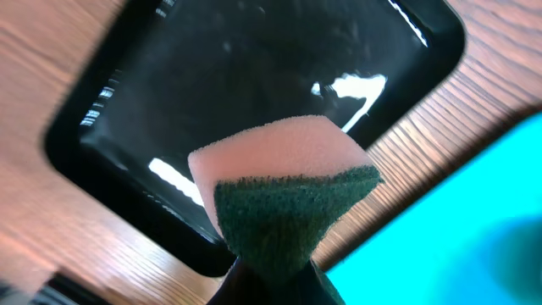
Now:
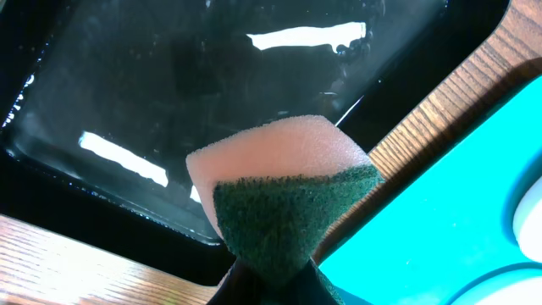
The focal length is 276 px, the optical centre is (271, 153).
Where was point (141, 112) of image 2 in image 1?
[173, 123]
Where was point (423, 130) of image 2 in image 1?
[419, 163]
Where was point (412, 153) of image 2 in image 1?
[408, 184]
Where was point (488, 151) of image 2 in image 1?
[496, 193]
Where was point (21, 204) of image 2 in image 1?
[83, 179]
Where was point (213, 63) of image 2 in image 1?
[229, 90]
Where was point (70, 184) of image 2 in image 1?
[118, 173]
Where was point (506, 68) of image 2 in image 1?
[505, 110]
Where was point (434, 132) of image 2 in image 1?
[430, 165]
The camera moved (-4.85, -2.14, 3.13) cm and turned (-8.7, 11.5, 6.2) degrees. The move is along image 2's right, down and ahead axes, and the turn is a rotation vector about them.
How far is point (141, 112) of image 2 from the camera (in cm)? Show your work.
Match in image 1: (173, 123)
Lens distortion: small
Corrected for the turn = (173, 123) rotated by (8.7, -11.5, -6.2) degrees = (95, 90)
Disparity in x = 95 - 141 = -46 px
Pixels from centre = 95 - 271 = -176 px
Depth = (focal length × move right - pixels from centre × move ahead) / disparity = (276 × (-4.85) - (-176) × 3.13) / (-46) = (-1338.6 - (-550.88)) / (-46) = -787.72 / (-46) = 17.1 cm
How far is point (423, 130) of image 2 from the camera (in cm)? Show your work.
Match in image 1: (419, 163)
Lens distortion: small
Corrected for the turn = (419, 163) rotated by (8.7, -11.5, -6.2) degrees = (353, 110)
Disparity in x = 353 - 423 = -70 px
Pixels from centre = 353 - 271 = 82 px
Depth = (focal length × move right - pixels from centre × move ahead) / disparity = (276 × (-4.85) - 82 × 3.13) / (-70) = (-1338.6 - 256.66) / (-70) = -1595.26 / (-70) = 22.8 cm
